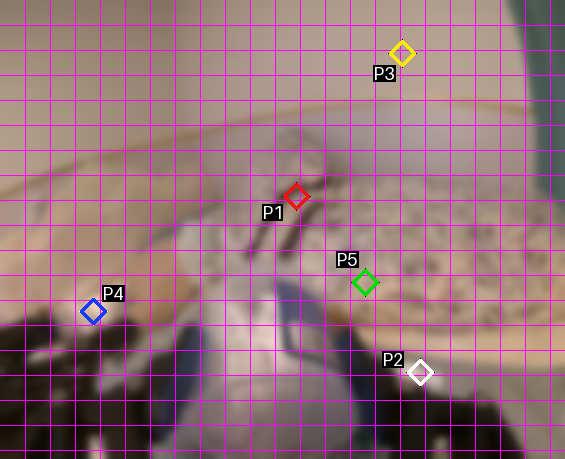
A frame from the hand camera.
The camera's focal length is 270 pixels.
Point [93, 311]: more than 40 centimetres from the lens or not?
No.

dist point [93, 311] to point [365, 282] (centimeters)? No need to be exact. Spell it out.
Fifty-nine centimetres.

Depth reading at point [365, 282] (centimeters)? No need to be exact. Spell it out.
Sixty-three centimetres.

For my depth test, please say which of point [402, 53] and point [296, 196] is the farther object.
Point [402, 53].

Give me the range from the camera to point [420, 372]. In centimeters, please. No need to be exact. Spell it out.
Forty-three centimetres.

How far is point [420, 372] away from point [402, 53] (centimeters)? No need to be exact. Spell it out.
One hundred twenty-five centimetres.

